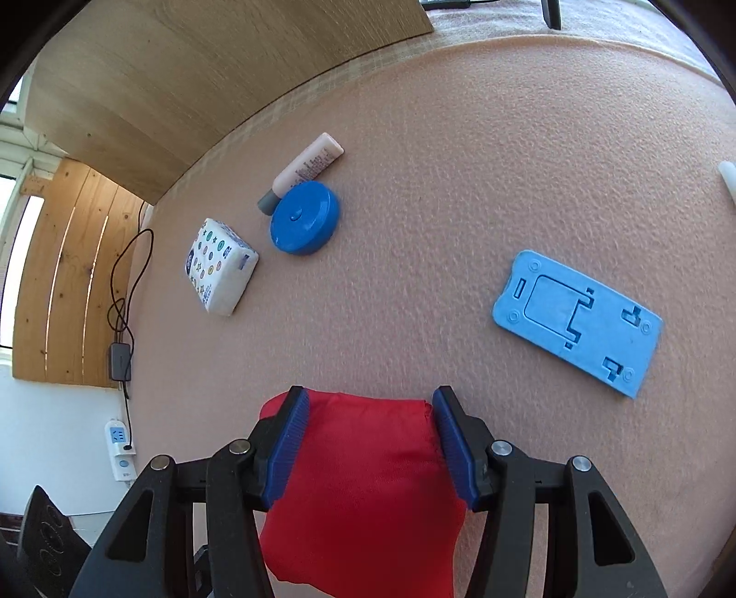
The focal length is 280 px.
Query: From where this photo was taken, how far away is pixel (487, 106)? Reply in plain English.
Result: From the lens, pixel (487, 106) is about 4.8 inches away.
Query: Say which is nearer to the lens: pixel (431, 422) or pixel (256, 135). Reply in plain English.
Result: Of pixel (431, 422) and pixel (256, 135), the lower depth value goes to pixel (431, 422).
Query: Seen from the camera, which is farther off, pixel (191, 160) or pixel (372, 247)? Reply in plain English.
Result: Checking pixel (191, 160) against pixel (372, 247), the farther from the camera turns out to be pixel (191, 160).
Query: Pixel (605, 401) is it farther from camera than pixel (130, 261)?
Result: no
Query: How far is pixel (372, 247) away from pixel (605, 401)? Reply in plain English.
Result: The real-world distance between pixel (372, 247) and pixel (605, 401) is approximately 5.4 inches.
